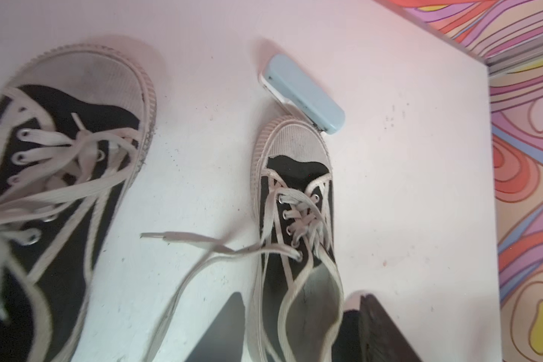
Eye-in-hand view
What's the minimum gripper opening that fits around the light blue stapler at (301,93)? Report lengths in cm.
~3.6cm.

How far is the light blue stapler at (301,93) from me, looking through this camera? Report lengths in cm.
~27.2cm.

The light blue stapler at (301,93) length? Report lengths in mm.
~103mm.

